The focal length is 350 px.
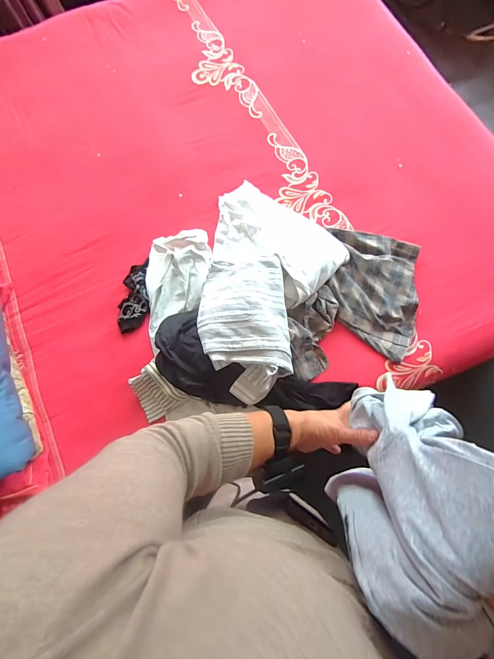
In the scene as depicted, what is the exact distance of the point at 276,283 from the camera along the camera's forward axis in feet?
2.753

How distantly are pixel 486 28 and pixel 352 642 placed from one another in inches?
95.74

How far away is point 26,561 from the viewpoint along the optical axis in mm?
167

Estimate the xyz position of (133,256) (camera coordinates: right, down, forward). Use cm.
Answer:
(-33.0, -21.1, 100.8)

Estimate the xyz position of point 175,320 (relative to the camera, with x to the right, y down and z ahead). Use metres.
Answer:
(-0.187, -0.023, 0.899)

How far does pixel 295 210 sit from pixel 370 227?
0.730 ft

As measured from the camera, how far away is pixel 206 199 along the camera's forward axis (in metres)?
1.049

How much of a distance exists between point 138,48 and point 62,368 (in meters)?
1.154

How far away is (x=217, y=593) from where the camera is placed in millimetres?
208

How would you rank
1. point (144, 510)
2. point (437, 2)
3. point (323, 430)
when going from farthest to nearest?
1. point (437, 2)
2. point (323, 430)
3. point (144, 510)

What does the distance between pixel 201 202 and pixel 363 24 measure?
88.0 centimetres

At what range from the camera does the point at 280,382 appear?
847 mm

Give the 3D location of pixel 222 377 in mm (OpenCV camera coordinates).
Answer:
(-56, 112, 802)

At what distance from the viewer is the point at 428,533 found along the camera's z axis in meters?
0.282

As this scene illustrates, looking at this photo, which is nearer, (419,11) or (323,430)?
(323,430)

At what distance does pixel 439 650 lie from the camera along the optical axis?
0.885 ft

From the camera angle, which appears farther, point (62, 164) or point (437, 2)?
point (437, 2)

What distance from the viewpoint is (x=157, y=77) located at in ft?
3.951

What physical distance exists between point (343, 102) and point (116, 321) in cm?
100.7

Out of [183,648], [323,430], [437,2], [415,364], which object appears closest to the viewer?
[183,648]

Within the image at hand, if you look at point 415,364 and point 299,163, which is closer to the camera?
point 415,364

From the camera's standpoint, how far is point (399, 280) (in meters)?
0.905

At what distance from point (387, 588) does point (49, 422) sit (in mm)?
880
